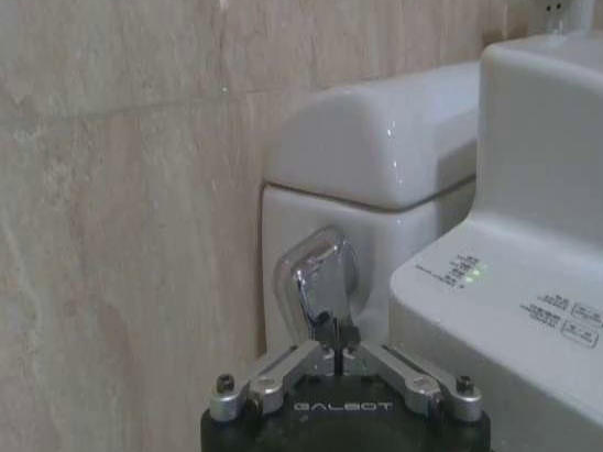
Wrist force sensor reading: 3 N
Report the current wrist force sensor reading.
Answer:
The wrist force sensor reads 3 N.
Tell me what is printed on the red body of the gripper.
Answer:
The gripper body is black; it reads GALBOT.
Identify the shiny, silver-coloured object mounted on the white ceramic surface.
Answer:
It is the flush lever of a toilet.
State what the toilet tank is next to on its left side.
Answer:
The toilet tank is next to a beige tiled wall.
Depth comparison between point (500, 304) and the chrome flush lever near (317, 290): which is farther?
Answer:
the chrome flush lever near (317, 290)
